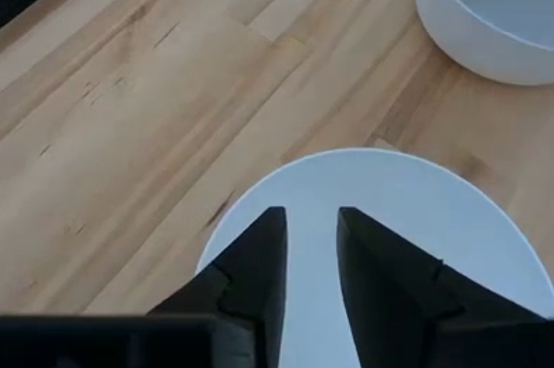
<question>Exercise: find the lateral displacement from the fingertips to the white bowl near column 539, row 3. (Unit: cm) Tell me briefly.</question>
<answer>Should be 18.6 centimetres to the right.</answer>
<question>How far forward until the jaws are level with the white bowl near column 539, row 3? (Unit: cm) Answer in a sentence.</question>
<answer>That'd be 25.5 centimetres.</answer>
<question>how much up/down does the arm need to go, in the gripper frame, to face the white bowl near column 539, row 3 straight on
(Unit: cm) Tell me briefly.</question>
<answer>A correction of 4.7 centimetres up.</answer>
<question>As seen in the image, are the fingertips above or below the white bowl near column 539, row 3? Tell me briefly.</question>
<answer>The fingertips appear below the white bowl near column 539, row 3 in the image.</answer>
